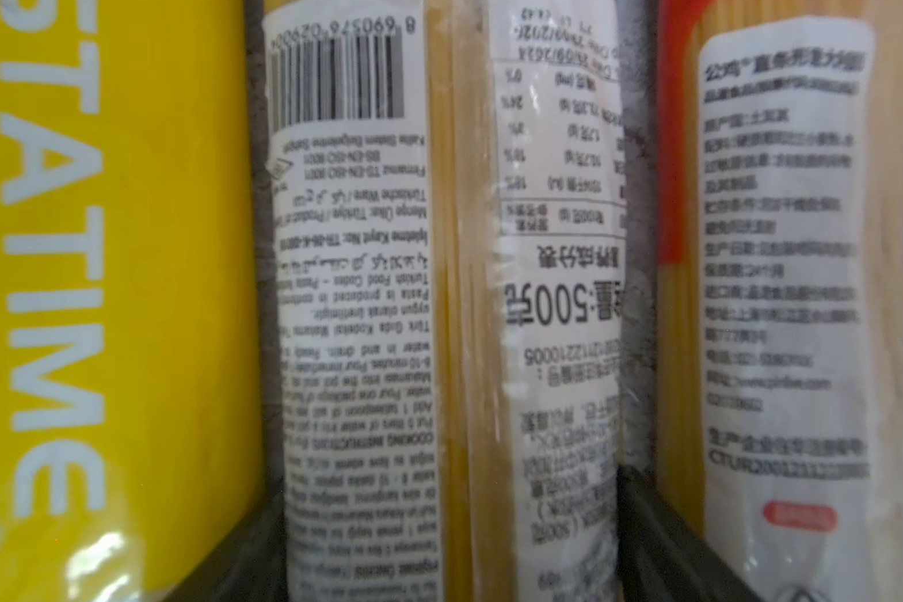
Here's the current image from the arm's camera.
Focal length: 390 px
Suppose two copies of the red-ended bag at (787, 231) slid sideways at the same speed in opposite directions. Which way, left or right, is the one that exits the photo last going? Left.
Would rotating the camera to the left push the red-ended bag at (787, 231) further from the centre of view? Yes.
